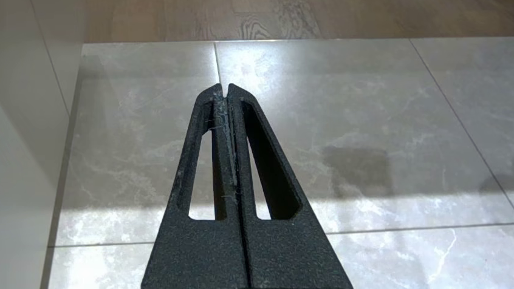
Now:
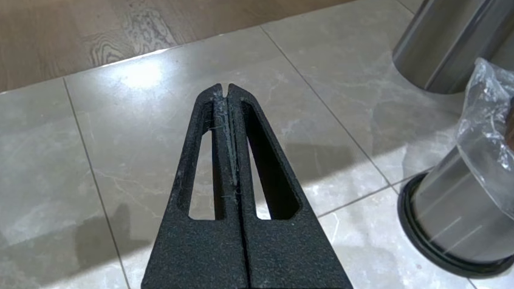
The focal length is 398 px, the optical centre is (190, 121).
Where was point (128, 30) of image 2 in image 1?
[278, 15]
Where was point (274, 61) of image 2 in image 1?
[417, 74]
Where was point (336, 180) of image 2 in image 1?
[461, 200]
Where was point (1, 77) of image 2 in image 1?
[161, 29]
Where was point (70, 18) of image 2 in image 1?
out of view
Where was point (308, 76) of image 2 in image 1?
[451, 97]
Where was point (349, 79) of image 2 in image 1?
[496, 111]
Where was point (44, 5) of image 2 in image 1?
out of view
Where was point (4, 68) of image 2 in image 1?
[165, 23]
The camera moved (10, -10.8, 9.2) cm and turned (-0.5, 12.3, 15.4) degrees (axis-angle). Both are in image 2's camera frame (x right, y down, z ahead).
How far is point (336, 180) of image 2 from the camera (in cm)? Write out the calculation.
Match in image 1: (461, 200)
Lens distortion: small
Without the rotation = (461, 200) rotated by (0.5, -12.3, -15.4) degrees = (360, 132)
Shift in y = 132 - 180 = -48 px
Pixels from centre = 132 - 121 = 11 px
Depth = (focal length * move down - pixels from centre * move ahead) / shift = (398 * (-10.8) - 11 * 9.2) / (-48) = (-4298.4 - 101.2) / (-48) = -4399.6 / (-48) = 91.7 cm
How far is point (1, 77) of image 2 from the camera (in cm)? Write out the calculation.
Match in image 1: (161, 29)
Lens distortion: small
Without the rotation = (161, 29) rotated by (0.5, -12.3, -15.4) degrees = (48, 44)
Shift in x = 48 - 1 = 47 px
Pixels from centre = 48 - 190 = -142 px
Depth = (focal length * move right - pixels from centre * move ahead) / shift = (398 * 10 - (-142) * 9.2) / 47 = (3980 - (-1306.4)) / 47 = 5286.4 / 47 = 112.5 cm
